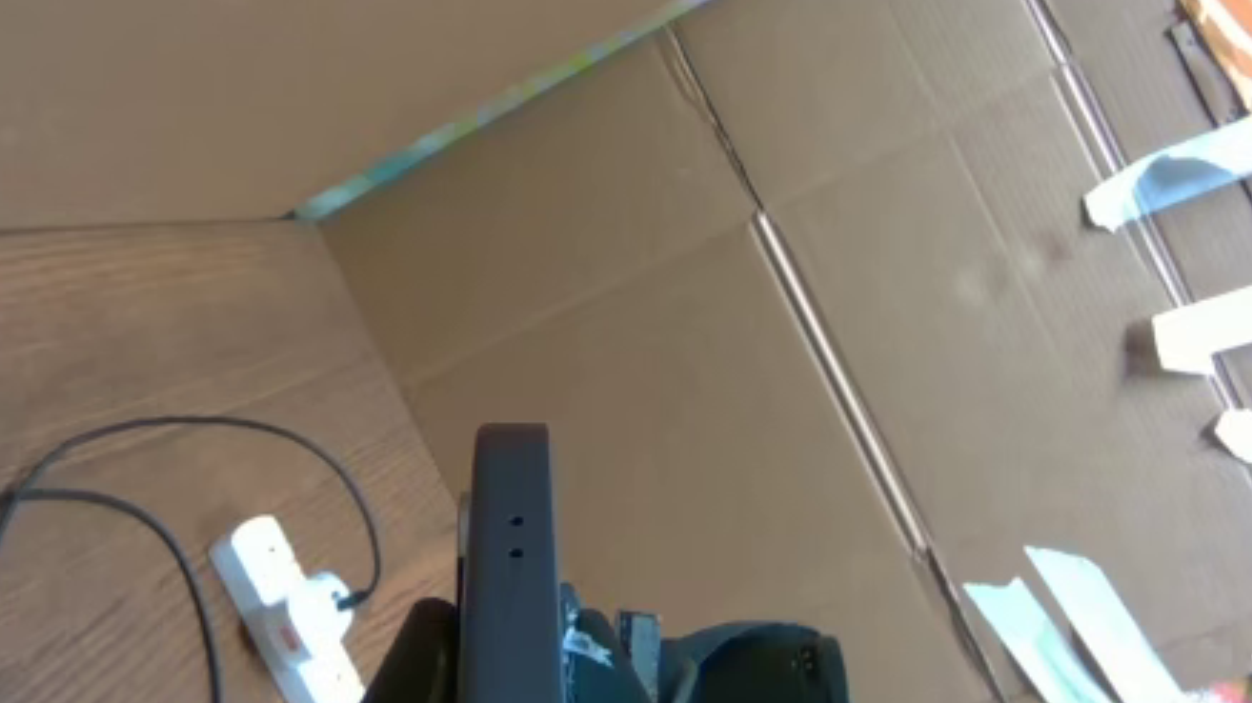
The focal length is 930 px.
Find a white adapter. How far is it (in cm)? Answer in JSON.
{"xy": [298, 621], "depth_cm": 64.9}
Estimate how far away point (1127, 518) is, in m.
0.89
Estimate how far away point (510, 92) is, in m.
0.96
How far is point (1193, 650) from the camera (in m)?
0.89
